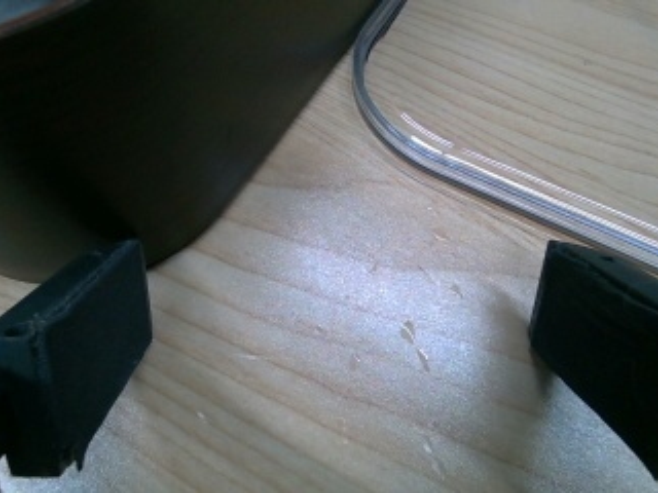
Estimate the camera's range to the surface at (416, 72). Answer in cm. Round it. Use a full sentence. -> The range from the camera to the surface at (416, 72) is 13 cm.
The surface at (105, 274) closer than 10 cm to the lens? True or false? -> True
Work out which of the surface at (473, 68) and the surface at (276, 111) is closer to the camera. Use a full sentence. -> Of the surface at (473, 68) and the surface at (276, 111), the camera is closer to the surface at (276, 111).
Please give distance of the surface at (416, 72) from the surface at (105, 274). Answer in cm. Round it. Use a full sentence. -> The distance from the surface at (416, 72) to the surface at (105, 274) is 10 cm.
So how far away from us is the surface at (262, 173) in this picture? Answer in cm. Round it. Use a full sentence. -> The distance between the camera and the surface at (262, 173) comes out to 12 cm.
what is distance of the surface at (159, 305) to the camera
Answer in cm. Round it. Use a full sentence. -> The camera is separated from the surface at (159, 305) by 10 cm.
distance from camera to the surface at (393, 204)? Answer in cm. Round it. Use a full sentence. -> Along the camera's viewing axis, the surface at (393, 204) is 11 cm out.
